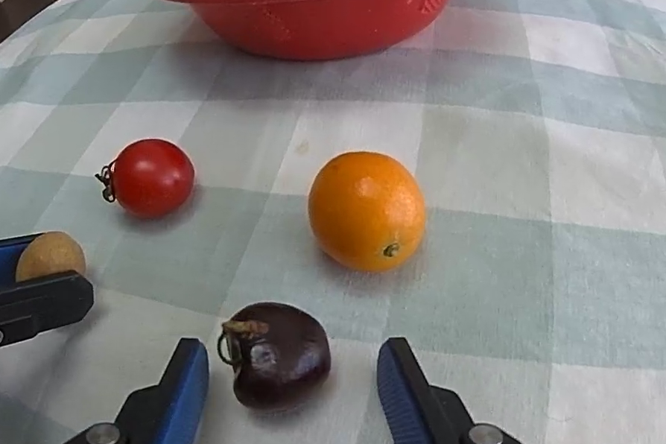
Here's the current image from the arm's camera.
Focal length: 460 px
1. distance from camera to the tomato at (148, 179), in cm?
16.1
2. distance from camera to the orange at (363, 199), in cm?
12.7
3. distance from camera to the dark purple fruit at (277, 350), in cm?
11.3
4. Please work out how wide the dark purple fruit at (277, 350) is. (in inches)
1.0
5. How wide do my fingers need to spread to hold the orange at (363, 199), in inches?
1.3
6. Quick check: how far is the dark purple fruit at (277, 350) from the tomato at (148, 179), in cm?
8.4
